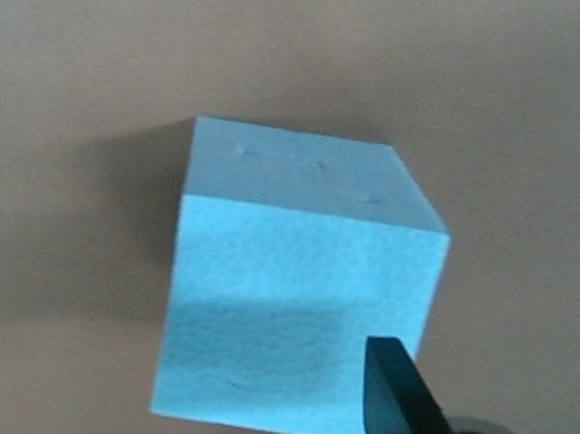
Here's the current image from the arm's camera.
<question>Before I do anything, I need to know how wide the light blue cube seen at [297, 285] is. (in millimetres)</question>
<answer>about 59mm</answer>
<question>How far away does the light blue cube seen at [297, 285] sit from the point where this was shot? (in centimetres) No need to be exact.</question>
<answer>about 15cm</answer>
